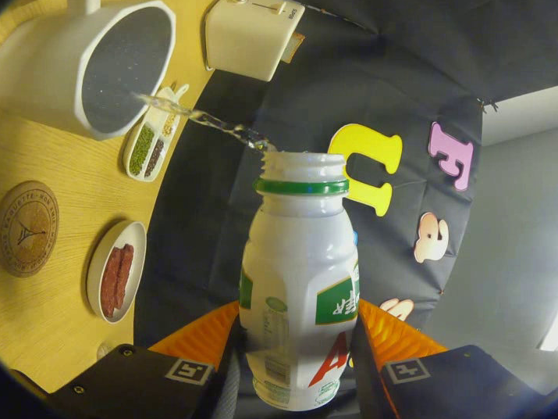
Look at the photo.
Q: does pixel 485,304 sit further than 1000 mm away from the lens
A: Yes
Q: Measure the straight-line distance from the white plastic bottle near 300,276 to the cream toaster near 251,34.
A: 479 mm
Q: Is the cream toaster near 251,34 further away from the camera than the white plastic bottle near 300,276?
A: Yes
